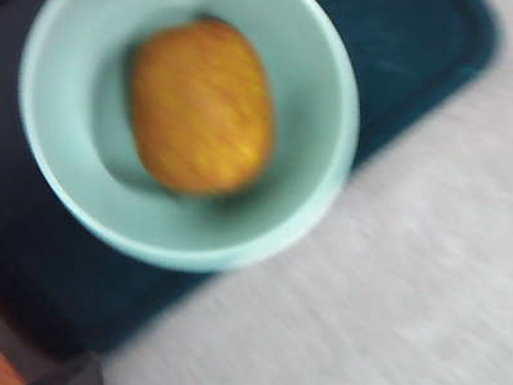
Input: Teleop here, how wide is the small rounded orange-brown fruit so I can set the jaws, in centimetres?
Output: About 5.9cm, judging by the image.
